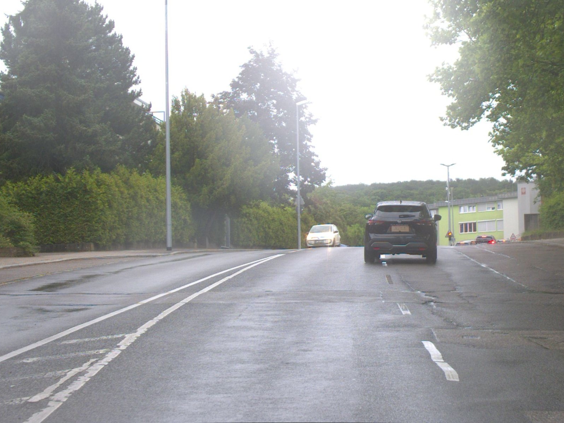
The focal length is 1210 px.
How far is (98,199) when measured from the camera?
146 feet

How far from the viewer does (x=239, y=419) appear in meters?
8.49

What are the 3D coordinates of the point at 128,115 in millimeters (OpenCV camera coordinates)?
(-7648, -4759, 60409)

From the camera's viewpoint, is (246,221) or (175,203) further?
(246,221)

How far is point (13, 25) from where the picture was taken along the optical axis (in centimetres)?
6144

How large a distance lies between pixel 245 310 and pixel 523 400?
8145 mm

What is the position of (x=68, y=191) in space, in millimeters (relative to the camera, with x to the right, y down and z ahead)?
(-7877, -728, 44671)

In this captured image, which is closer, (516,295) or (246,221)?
(516,295)

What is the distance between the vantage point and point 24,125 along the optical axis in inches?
1914

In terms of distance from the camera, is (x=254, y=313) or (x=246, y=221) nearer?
(x=254, y=313)

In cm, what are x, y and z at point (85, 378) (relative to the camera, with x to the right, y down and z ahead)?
(-171, 144, 1054)

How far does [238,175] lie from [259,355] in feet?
161

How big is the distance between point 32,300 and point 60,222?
25.5m

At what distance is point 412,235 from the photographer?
29680mm

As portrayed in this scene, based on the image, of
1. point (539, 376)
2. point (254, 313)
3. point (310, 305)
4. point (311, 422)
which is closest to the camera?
point (311, 422)

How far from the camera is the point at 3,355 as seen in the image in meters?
11.9

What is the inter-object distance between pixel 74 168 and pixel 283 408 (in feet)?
130

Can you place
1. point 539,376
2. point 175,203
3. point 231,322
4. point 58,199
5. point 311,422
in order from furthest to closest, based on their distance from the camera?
1. point 175,203
2. point 58,199
3. point 231,322
4. point 539,376
5. point 311,422

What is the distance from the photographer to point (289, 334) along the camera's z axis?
46.3ft

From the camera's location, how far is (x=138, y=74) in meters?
62.3

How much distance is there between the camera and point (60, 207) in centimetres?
4460

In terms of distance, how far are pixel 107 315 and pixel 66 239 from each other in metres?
28.8

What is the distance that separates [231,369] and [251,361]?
0.43m
